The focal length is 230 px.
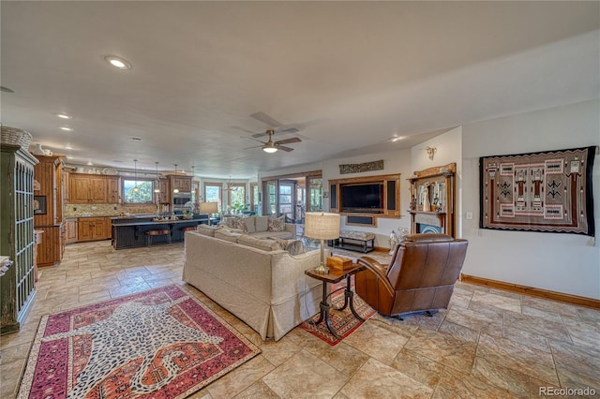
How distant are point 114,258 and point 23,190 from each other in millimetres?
3310

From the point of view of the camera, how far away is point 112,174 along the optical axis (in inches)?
336

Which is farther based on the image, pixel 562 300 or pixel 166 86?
pixel 562 300

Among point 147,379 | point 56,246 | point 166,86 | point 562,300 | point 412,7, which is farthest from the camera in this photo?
point 56,246

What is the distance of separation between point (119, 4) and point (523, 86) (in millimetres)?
3945

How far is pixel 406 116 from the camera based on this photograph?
139 inches

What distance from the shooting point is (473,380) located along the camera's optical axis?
1863mm

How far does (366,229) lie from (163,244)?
6.22 metres

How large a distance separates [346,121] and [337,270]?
2.37 metres

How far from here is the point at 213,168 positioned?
8984 millimetres

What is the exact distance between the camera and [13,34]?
5.85ft

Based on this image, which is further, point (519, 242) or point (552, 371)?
point (519, 242)

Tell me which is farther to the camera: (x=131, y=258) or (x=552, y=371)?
(x=131, y=258)

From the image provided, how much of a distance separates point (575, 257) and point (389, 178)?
3.55 m

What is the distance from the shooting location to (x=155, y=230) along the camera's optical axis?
6820mm

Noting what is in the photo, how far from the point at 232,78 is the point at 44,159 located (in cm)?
505

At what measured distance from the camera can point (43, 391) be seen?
5.64ft

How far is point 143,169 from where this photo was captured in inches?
365

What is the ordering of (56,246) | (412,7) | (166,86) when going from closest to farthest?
1. (412,7)
2. (166,86)
3. (56,246)

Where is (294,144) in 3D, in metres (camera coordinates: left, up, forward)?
(0.12, 1.26, 5.29)

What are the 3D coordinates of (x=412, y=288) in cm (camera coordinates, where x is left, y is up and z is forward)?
(-128, -101, 262)

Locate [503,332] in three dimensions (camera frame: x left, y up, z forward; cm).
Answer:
(-224, -146, 253)

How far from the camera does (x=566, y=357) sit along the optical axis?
213cm
